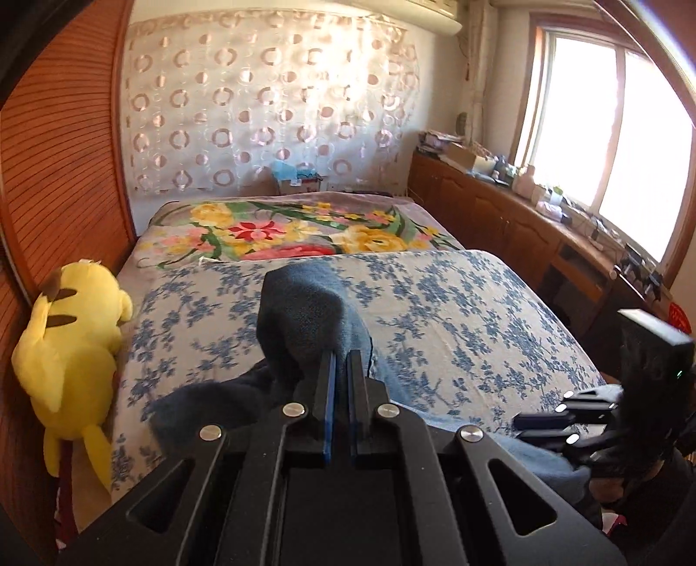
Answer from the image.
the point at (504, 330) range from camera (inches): 14
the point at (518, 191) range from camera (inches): 59
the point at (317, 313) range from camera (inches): 5
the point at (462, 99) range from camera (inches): 70
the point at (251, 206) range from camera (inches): 48
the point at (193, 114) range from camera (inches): 54
